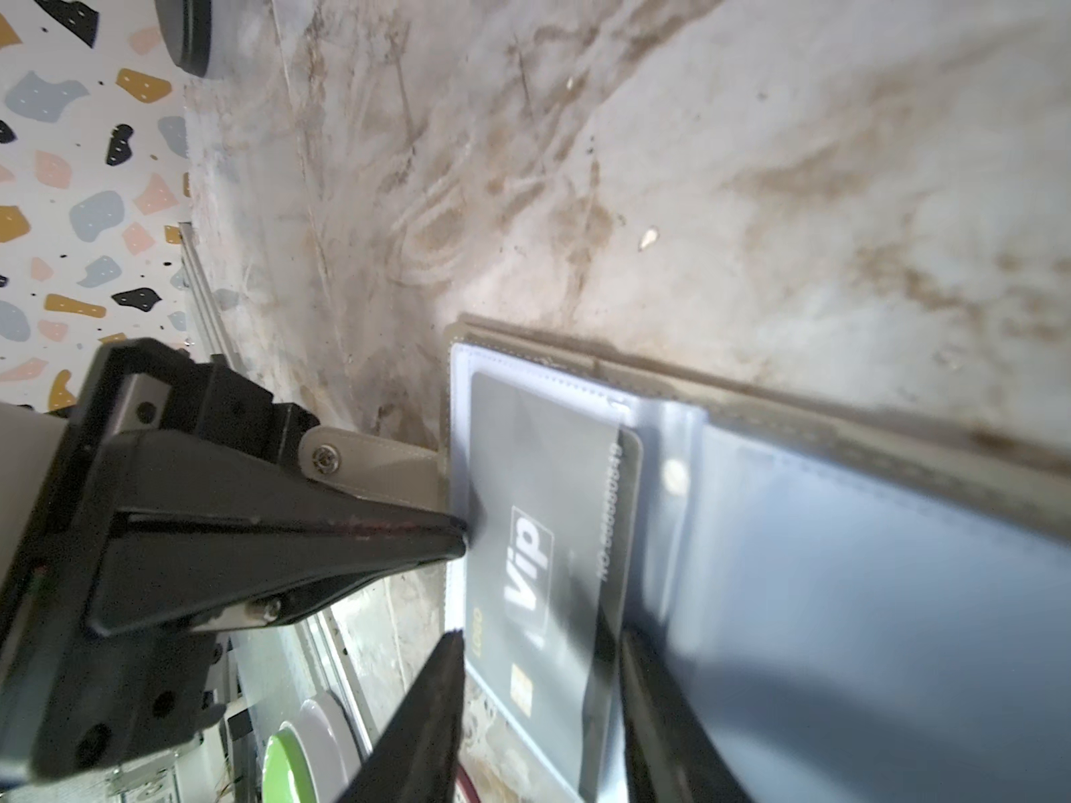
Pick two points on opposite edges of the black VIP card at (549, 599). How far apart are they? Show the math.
Real size ≈ 8.3 cm
Edge pixels: (543, 756), (557, 403)
Apparent size = √((557 − 543)² + (756 − 403)²) = 353 px
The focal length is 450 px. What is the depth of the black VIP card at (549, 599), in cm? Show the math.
Depth = focal length × real size / apparent size = 450 × 8.3 / 353 = 10.6 cm
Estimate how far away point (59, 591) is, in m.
0.096
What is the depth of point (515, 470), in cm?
10.6
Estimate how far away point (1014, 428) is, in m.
0.052
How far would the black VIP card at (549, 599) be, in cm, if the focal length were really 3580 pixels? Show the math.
Depth = focal length × real size / apparent size = 3580 × 8.3 / 353 = 84.2 cm
